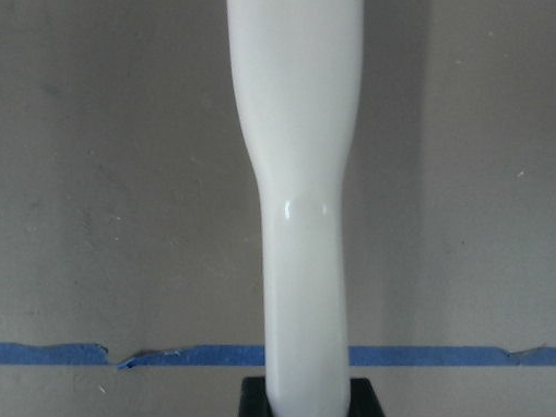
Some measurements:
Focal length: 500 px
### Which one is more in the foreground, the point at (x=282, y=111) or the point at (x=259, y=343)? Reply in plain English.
Comparing the point at (x=282, y=111) and the point at (x=259, y=343), the smaller distance from the camera belongs to the point at (x=282, y=111).

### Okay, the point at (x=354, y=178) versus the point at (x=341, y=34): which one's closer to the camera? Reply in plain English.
In this photo, of the point at (x=354, y=178) and the point at (x=341, y=34), the one closer to the camera is the point at (x=341, y=34).

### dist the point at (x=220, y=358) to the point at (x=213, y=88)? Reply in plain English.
The point at (x=220, y=358) and the point at (x=213, y=88) are 122 millimeters apart.

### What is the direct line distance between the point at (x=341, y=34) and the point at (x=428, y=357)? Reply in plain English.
The point at (x=428, y=357) lies at a distance from the point at (x=341, y=34) of about 171 millimeters.

